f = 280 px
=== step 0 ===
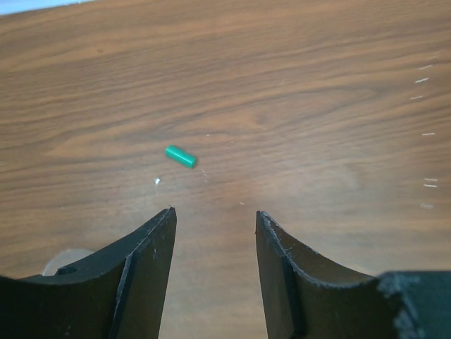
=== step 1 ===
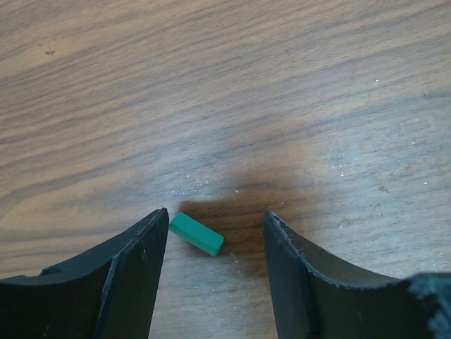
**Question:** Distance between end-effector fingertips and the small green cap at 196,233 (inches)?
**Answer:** The Euclidean distance from the gripper fingertips to the small green cap at 196,233 is 0.5 inches.

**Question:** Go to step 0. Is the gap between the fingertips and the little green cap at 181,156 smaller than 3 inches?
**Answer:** nope

